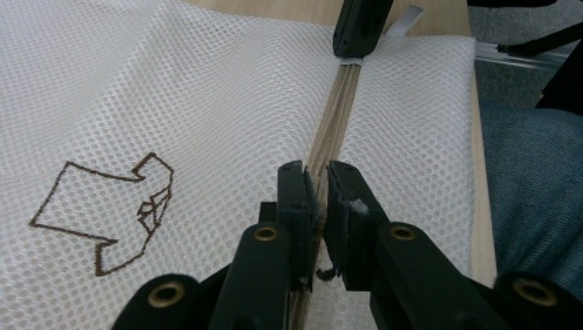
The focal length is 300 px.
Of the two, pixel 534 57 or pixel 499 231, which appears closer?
pixel 499 231

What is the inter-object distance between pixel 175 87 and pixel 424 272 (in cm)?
17.6

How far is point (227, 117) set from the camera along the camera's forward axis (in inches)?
6.84

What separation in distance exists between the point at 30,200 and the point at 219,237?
97 mm

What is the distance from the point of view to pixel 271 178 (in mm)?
155

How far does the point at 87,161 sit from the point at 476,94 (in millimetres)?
227

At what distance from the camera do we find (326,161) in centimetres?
15.9

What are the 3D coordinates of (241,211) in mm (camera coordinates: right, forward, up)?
(-25, 147, -23)

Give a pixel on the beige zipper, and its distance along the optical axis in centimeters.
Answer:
(337, 117), 17.2 centimeters

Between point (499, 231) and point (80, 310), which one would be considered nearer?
point (80, 310)

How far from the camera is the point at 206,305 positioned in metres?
0.06

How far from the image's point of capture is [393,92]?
17.4cm

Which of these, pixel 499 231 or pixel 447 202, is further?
pixel 499 231

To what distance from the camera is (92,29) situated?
20.9cm

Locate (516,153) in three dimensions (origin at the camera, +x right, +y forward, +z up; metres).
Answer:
(0.154, 0.203, 0.008)

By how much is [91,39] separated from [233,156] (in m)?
0.14

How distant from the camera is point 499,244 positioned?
0.20m

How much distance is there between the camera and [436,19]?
22.5 centimetres
